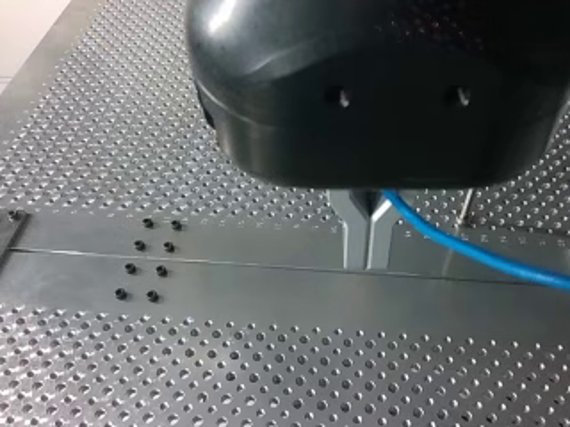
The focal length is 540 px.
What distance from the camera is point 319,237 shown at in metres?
0.568

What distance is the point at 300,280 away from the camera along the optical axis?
533mm

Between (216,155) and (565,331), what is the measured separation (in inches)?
16.74

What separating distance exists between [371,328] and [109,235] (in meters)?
0.288

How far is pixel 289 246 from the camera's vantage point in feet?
1.846

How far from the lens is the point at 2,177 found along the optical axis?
646 mm

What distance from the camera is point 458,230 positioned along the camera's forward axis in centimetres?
56.9

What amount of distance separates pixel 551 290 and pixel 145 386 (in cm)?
38.8

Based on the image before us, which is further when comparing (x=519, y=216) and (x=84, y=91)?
(x=84, y=91)

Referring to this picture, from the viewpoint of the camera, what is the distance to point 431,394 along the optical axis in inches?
17.65

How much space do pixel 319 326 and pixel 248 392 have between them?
8.8cm

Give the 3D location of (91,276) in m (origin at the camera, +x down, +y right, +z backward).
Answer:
(0.062, -0.188, -0.546)

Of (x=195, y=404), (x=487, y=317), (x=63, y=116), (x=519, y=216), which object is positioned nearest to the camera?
(x=195, y=404)

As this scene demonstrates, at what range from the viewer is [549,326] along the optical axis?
486 mm

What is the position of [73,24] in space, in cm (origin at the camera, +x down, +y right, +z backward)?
(-29.0, -32.1, -86.9)

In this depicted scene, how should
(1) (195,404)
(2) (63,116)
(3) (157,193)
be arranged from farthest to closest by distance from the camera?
(2) (63,116) → (3) (157,193) → (1) (195,404)

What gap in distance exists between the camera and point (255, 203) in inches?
23.81

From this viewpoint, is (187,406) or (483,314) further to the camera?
(483,314)

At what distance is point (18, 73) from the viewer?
783mm

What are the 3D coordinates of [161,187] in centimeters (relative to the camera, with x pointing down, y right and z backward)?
(-2.9, -13.9, -62.7)

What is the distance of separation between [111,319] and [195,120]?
0.295 metres

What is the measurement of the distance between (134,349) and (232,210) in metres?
0.182

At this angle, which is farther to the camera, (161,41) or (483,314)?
(161,41)
